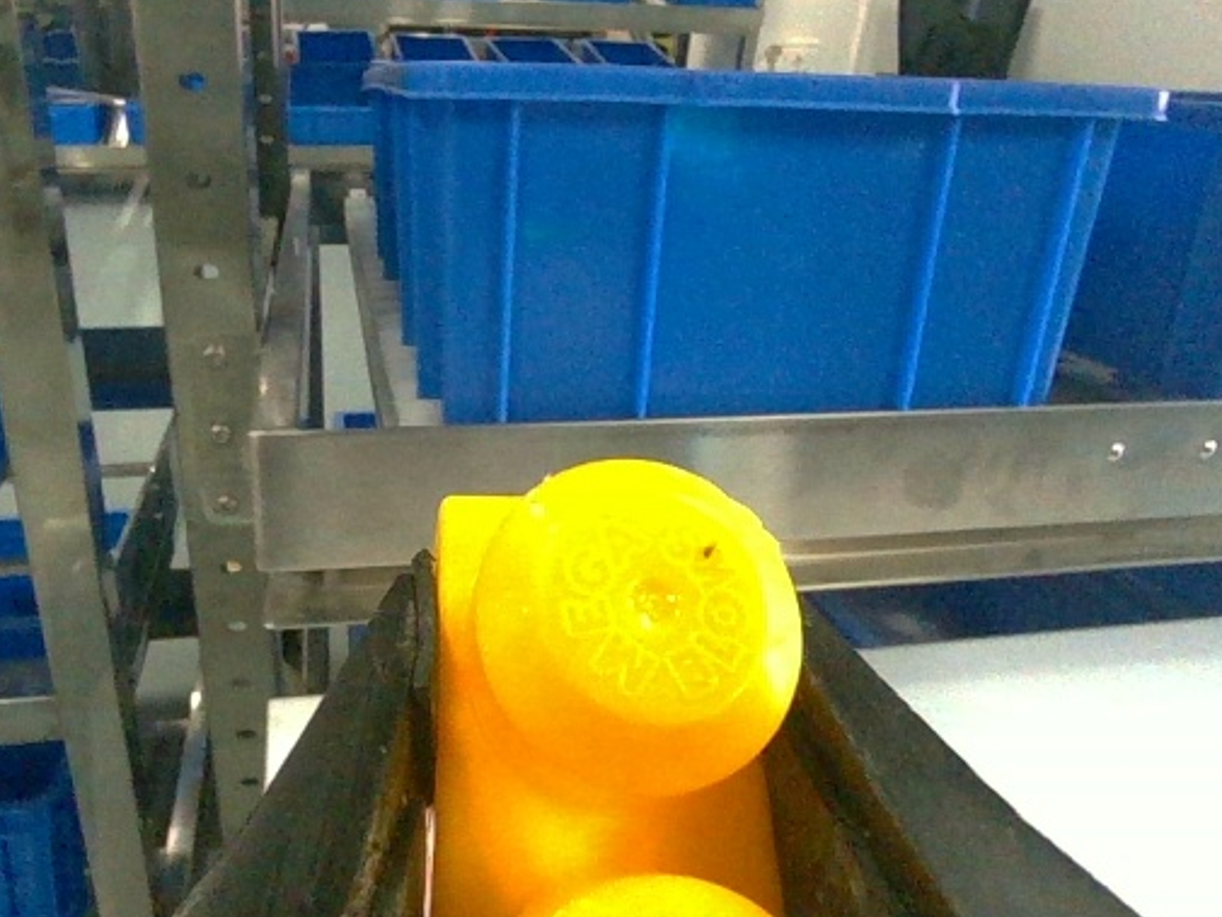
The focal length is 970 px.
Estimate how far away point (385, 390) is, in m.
0.508
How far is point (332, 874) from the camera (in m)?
0.062
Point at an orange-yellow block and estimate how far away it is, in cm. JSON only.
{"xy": [620, 613], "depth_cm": 7.0}
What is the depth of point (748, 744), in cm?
6.9
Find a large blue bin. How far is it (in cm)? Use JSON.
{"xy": [792, 245], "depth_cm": 41.2}
